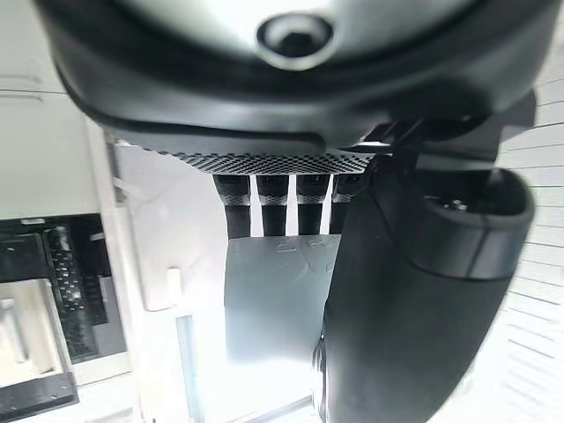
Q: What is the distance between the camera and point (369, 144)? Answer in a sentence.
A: Point (369, 144) appears at a camera distance of 66 mm.
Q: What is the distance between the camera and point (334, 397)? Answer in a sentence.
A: Point (334, 397) appears at a camera distance of 81 mm.
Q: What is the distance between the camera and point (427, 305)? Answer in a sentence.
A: Point (427, 305) appears at a camera distance of 60 mm.
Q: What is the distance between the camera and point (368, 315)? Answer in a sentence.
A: Point (368, 315) appears at a camera distance of 68 mm.
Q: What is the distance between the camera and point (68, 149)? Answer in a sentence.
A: Point (68, 149) appears at a camera distance of 849 mm.
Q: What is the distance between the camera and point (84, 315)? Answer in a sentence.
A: Point (84, 315) appears at a camera distance of 925 mm.
